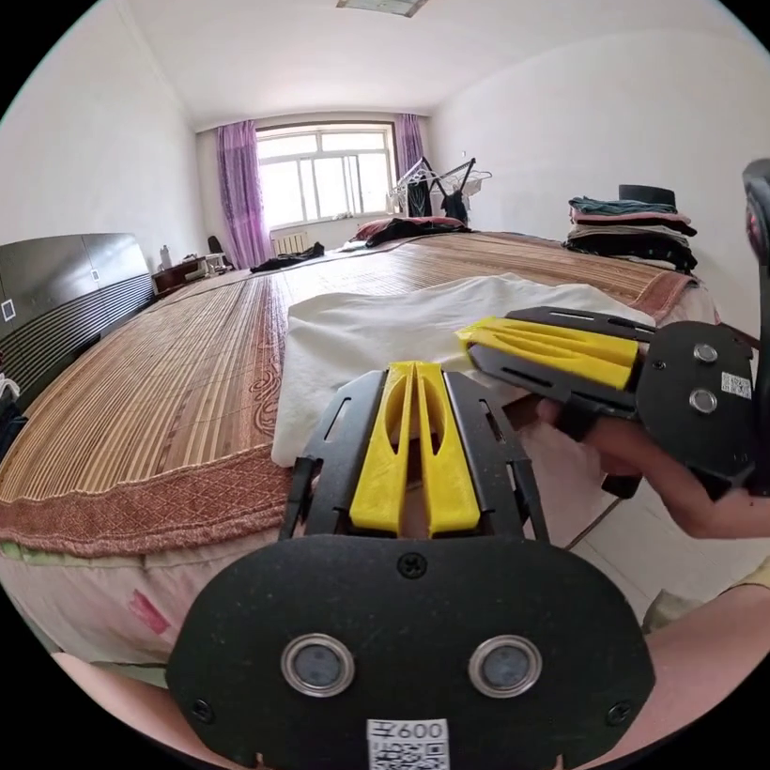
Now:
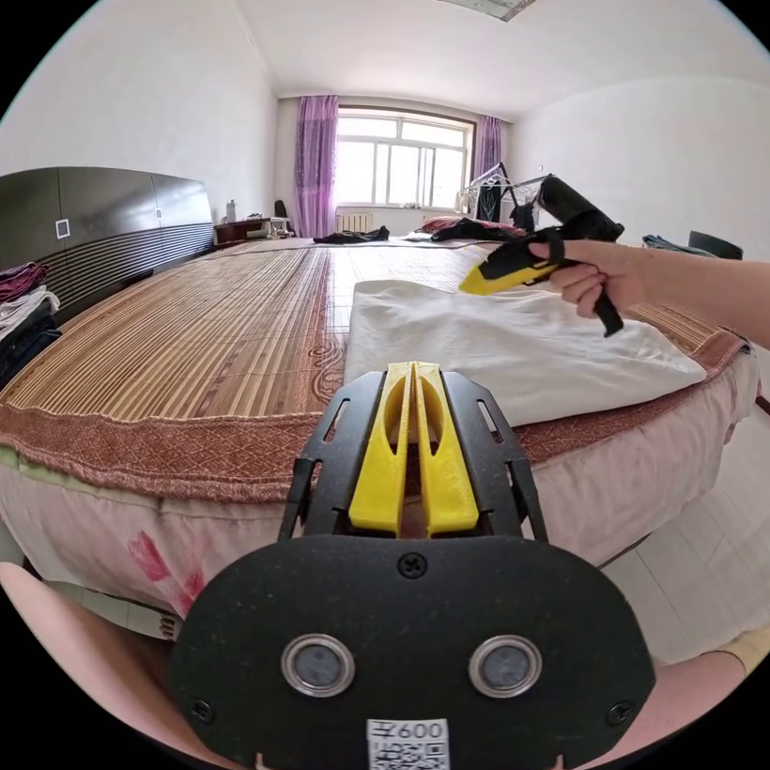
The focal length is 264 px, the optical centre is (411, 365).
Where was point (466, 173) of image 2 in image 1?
[391, 173]
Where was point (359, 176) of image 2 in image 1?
[287, 196]
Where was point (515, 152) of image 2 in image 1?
[436, 144]
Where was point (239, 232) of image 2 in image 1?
[178, 276]
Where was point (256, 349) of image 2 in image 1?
[202, 396]
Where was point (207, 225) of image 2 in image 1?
[145, 277]
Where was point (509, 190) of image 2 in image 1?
[436, 182]
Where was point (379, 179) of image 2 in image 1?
[307, 196]
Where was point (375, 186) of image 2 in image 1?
[304, 203]
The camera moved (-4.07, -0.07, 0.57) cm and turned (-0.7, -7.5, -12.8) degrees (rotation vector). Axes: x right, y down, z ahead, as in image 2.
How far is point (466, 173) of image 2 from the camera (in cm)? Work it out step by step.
Same point in image 1: (391, 173)
Lens distortion: too large to triangulate
Depth ~ 496.7 cm
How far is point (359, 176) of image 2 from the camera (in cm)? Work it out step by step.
Same point in image 1: (287, 196)
Lens distortion: too large to triangulate
Depth ~ 468.6 cm
